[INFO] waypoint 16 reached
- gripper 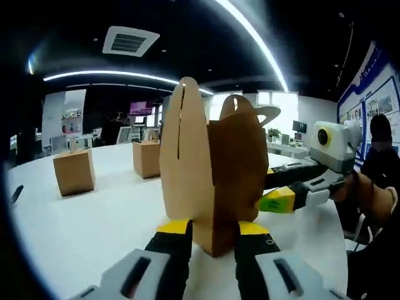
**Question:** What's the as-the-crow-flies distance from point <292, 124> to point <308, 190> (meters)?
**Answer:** 4.31 metres.

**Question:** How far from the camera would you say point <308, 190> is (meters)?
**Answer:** 0.12 metres.

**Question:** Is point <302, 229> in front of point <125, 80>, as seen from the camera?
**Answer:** Yes.

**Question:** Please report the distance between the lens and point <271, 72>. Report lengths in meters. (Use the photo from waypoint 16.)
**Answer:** 2.89 metres.

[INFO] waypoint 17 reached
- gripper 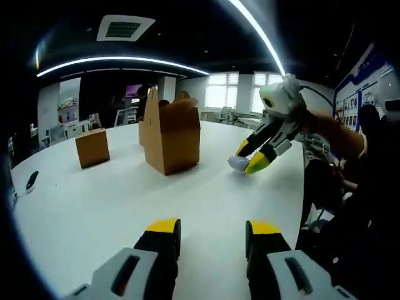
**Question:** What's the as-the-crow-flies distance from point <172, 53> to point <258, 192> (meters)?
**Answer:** 4.66 metres.

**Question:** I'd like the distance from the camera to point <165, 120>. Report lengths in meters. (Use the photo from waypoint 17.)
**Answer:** 0.21 metres.

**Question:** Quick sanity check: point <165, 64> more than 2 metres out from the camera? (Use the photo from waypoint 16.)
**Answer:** Yes.

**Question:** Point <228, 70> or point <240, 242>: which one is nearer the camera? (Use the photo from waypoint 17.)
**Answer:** Point <240, 242>.

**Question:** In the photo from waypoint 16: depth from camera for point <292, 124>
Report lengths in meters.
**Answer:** 3.43 metres.

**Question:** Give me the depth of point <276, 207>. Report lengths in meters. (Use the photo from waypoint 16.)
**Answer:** 0.12 metres.

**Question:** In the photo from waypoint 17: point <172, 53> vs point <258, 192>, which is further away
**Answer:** Point <172, 53>.

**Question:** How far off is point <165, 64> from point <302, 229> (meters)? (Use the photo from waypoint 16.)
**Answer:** 4.22 metres.

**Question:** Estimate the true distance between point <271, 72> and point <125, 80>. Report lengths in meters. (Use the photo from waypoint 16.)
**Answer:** 4.82 metres.

